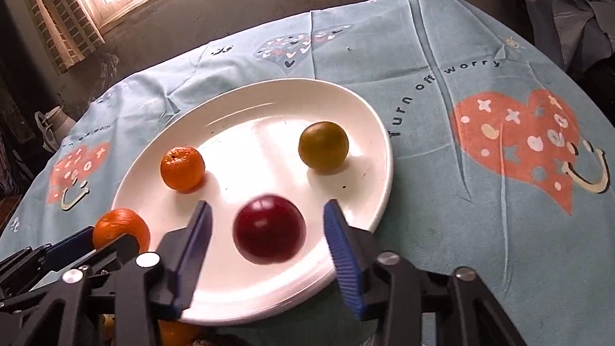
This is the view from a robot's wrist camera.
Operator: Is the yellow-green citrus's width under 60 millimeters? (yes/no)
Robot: Yes
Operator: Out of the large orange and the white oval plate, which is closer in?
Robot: The large orange is closer.
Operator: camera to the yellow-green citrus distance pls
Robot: About 201 millimeters.
